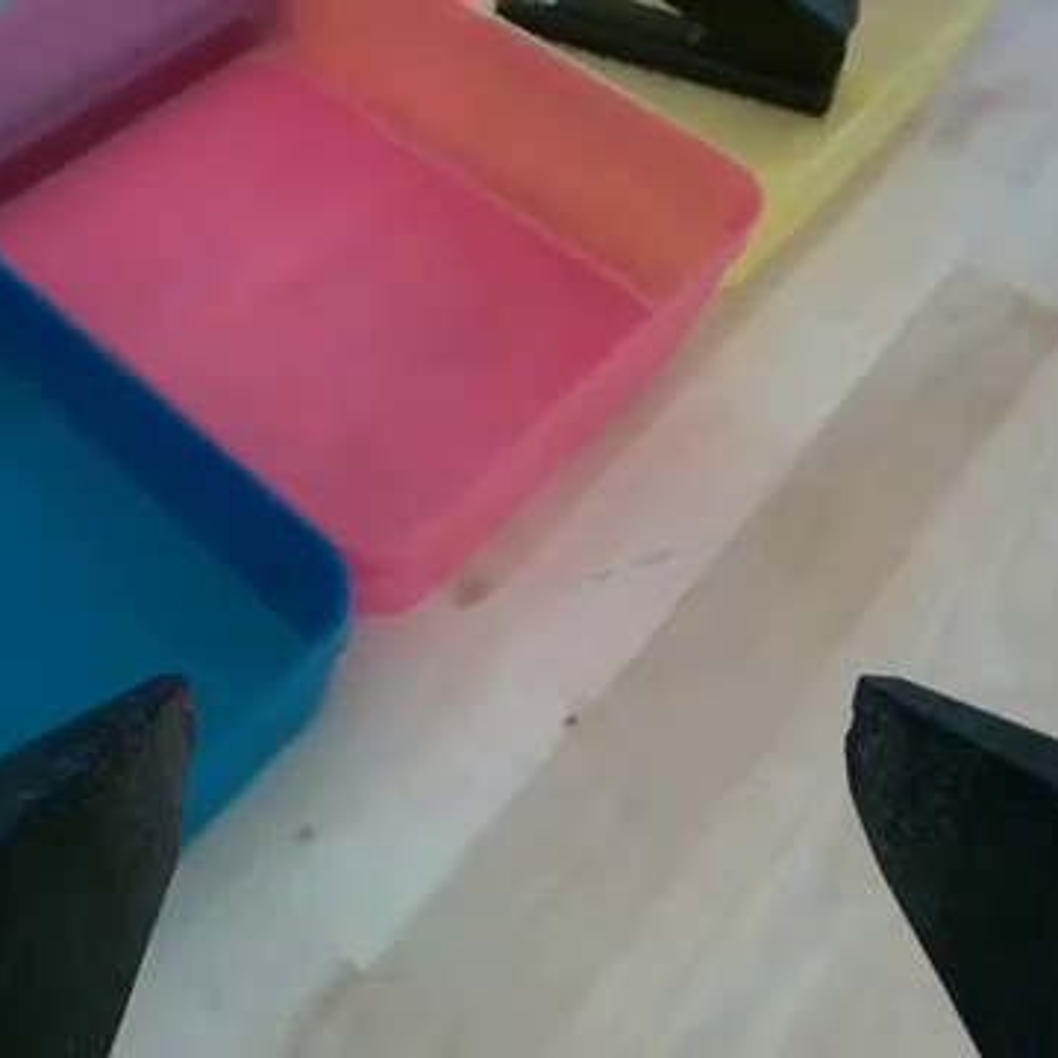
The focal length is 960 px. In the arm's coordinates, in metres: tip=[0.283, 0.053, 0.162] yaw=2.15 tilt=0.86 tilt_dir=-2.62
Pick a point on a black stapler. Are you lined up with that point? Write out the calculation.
Black stapler: at (759, 48)
Where the gripper would land, going straight down: (423, 918)
Gap right in the image ≈ 0.141 m
Gap up in the image ≈ 0.342 m
Image right, in the arm's axes = (cos(yaw), sin(yaw)) = (cos(2.15), sin(2.15)) = (-0.547, 0.837)
Image up, in the arm's axes = (-sin(yaw), cos(yaw)) = (-0.837, -0.547)
Move = gap right × image right + gap up × image up = 0.141 × (-0.547, 0.837) + 0.342 × (-0.837, -0.547) = (-0.363, -0.069) m
Target = tip + move = (0.283, 0.053) + (-0.363, -0.069) = (-0.080, -0.016) m
Length of the move = √((-0.363)² + (-0.069)²) = 0.369 m
Lined up (within 0.02 m)? 0.369 ≥ 0.02, so no
